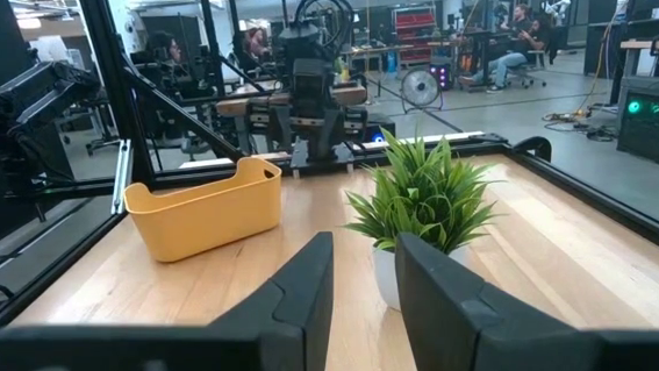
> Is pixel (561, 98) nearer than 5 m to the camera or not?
yes
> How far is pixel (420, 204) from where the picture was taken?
0.29 m
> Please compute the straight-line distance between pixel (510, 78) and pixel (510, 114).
0.97 m
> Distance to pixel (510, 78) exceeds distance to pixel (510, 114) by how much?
0.74 m
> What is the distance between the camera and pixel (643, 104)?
2.22 m
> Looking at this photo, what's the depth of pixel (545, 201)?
0.51 m
